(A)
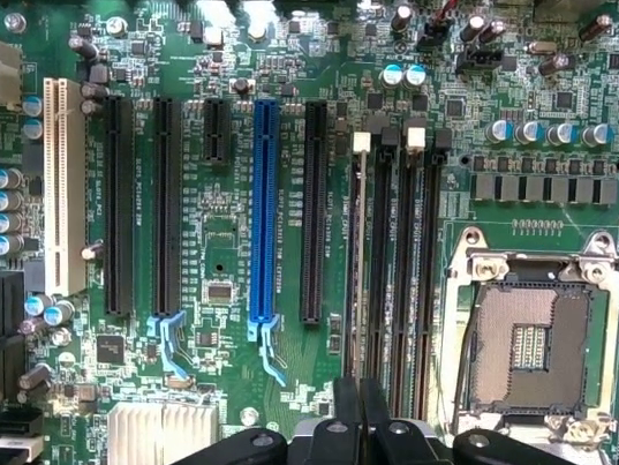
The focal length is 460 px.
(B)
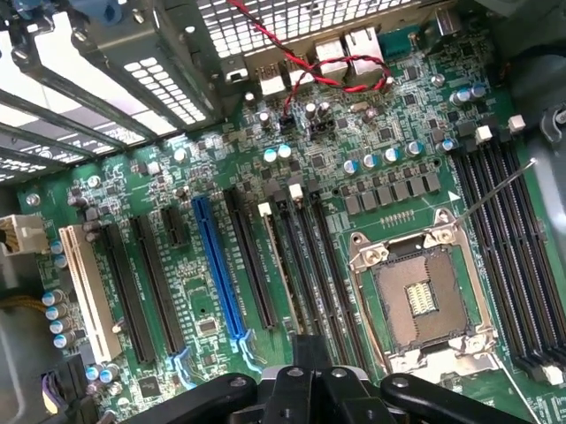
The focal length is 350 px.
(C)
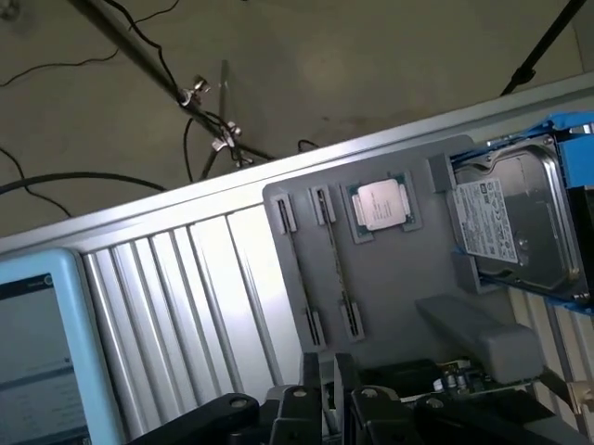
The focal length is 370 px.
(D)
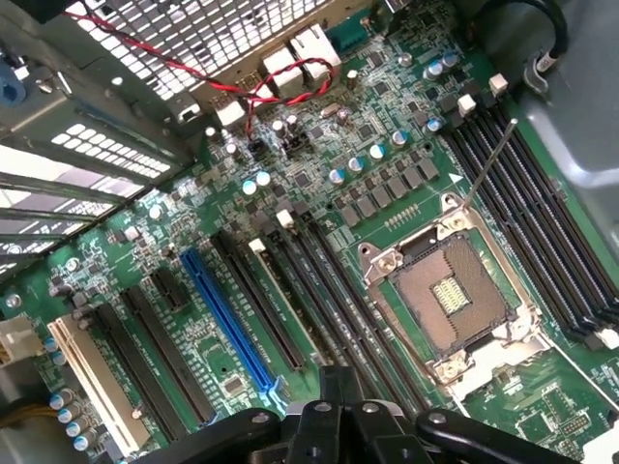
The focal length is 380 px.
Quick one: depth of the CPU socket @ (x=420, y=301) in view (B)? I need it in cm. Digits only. 22.0
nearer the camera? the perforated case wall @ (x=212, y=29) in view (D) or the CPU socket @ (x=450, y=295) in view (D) perforated case wall
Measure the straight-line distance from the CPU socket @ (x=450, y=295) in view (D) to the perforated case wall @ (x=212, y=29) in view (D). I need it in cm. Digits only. 18.2
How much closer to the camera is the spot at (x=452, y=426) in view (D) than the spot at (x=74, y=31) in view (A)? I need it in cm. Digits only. 9.8
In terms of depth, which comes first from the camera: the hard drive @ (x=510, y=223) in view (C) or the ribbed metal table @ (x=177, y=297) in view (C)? hard drive
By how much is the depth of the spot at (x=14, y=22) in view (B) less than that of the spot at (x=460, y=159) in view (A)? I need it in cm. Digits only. 7.8
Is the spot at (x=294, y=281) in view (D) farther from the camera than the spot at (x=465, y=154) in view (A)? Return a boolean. True
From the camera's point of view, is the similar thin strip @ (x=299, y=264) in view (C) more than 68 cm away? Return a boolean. False
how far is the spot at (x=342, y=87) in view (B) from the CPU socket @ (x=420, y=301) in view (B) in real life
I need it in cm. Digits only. 14.4
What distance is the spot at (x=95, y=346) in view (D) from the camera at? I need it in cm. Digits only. 22.1
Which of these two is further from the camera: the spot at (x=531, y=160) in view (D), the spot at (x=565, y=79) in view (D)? spot at (x=531, y=160) in view (D)
